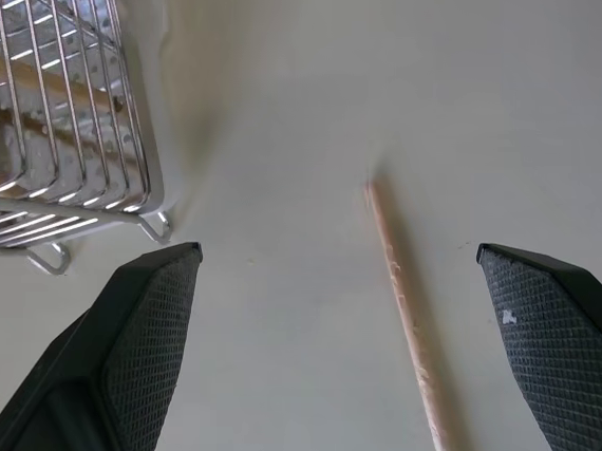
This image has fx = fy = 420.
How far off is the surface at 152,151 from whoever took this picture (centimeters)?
I'd estimate 17.3 cm.
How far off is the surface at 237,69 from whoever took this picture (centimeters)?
I'd estimate 16.9 cm.
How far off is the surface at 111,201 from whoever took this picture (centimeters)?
I'd estimate 16.3 cm.
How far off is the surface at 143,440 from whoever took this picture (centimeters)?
I'd estimate 6.8 cm.
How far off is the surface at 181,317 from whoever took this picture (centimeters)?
I'd estimate 8.7 cm.
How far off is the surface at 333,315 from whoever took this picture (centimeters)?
I'd estimate 15.3 cm.
